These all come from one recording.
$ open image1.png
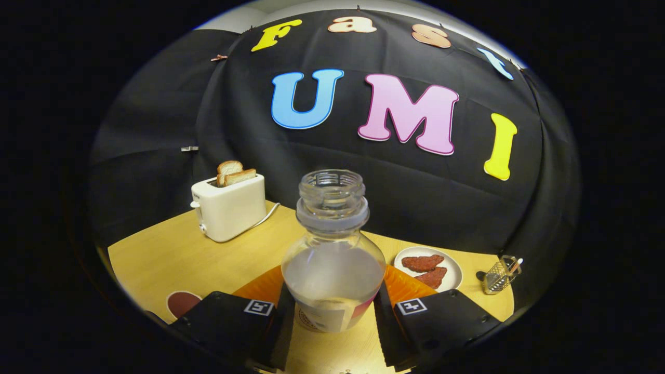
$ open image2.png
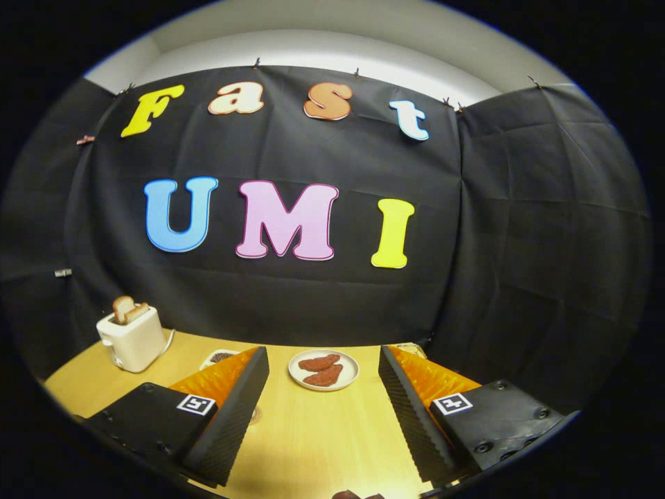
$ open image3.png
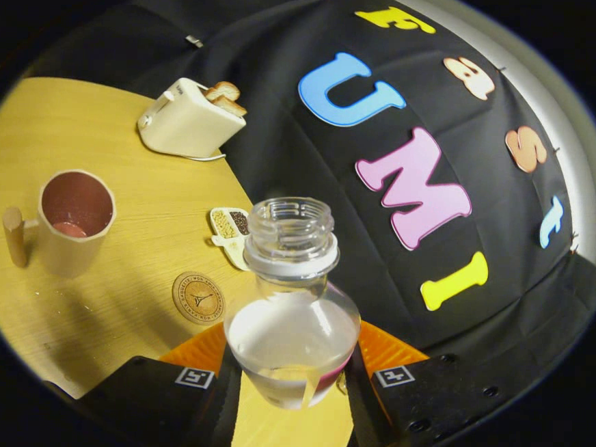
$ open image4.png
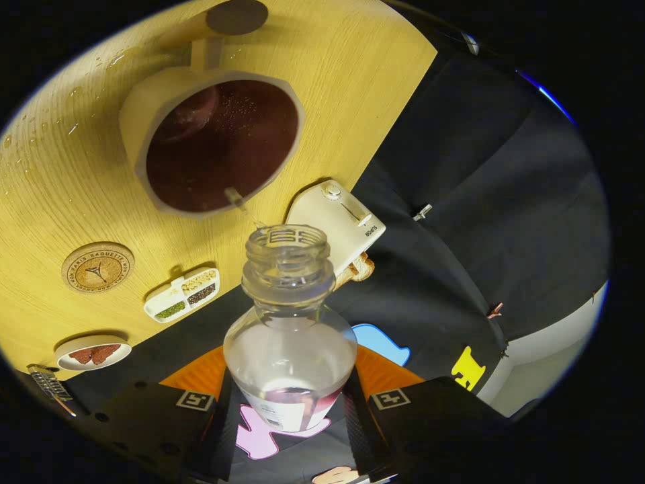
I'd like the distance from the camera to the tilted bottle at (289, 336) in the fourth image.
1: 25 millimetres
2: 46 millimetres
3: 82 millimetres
3

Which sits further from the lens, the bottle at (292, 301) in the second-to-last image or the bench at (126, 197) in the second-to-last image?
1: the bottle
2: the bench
2

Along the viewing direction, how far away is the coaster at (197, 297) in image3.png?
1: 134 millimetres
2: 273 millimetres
2

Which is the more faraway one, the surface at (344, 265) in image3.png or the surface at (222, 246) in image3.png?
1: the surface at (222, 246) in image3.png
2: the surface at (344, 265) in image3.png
2

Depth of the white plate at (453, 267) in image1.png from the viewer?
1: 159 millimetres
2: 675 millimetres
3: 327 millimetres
3

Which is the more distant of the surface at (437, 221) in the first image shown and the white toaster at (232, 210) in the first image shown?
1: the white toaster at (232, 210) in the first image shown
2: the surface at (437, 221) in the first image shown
2

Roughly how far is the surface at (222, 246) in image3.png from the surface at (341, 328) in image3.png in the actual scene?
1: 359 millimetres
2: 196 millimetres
1

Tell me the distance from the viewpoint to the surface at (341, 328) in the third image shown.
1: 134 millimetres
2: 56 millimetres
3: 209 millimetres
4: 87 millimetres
4

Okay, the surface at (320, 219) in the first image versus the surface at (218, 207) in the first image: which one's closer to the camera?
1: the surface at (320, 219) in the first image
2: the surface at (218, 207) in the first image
1

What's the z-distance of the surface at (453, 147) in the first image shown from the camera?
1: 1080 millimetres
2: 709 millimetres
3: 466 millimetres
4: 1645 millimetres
3

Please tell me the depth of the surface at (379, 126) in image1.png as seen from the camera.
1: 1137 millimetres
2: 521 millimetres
2

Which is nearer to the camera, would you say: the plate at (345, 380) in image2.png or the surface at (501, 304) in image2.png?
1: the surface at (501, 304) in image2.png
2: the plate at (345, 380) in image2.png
2

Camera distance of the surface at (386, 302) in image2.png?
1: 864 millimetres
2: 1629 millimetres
1

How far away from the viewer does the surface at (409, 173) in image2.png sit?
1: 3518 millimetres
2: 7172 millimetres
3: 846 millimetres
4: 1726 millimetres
3

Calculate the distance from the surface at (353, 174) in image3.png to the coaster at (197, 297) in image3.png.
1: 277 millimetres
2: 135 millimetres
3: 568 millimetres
3

